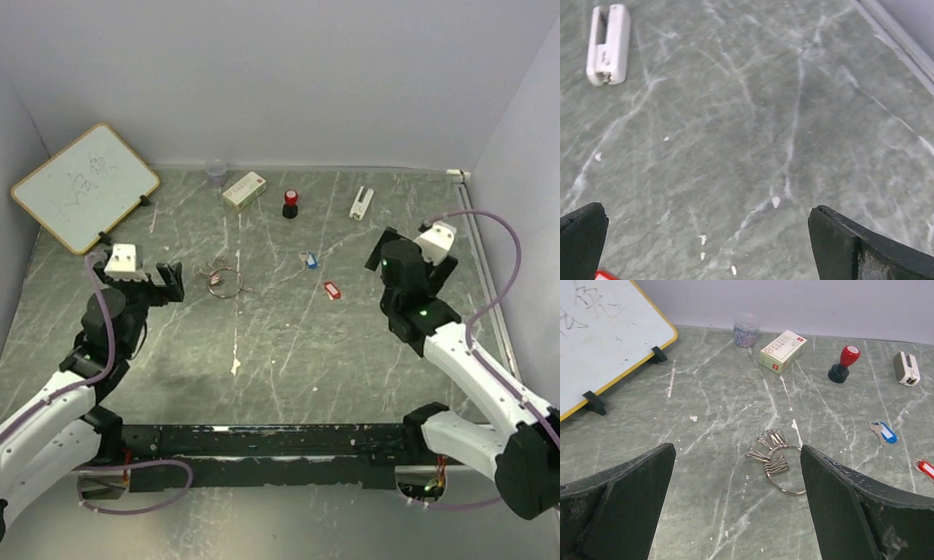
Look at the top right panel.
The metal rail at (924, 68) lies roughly 33.2 cm from the fingertips.
